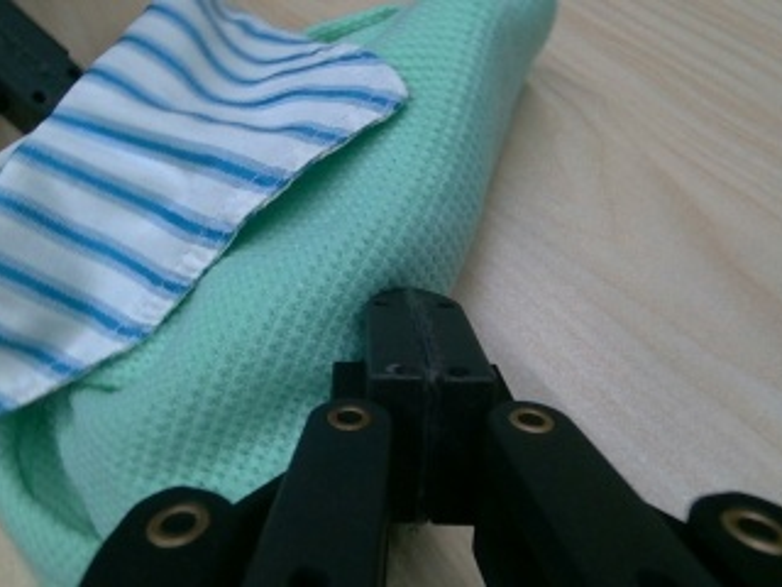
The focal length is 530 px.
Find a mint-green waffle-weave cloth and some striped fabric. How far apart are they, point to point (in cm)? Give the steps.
Mint-green waffle-weave cloth: pixel (186, 414), depth ≈ 8.4 cm
Striped fabric: pixel (52, 262), depth ≈ 11.3 cm
Gap across the image ≈ 4.6 cm
Depth gap = 11.3 - 8.4 = 2.9 cm
Total distance = √(gap across the image² + depth gap²) = √(4.6² + 2.9²) = 5.4 cm
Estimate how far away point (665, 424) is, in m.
0.108
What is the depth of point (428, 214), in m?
0.098
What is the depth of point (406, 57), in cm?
11.6
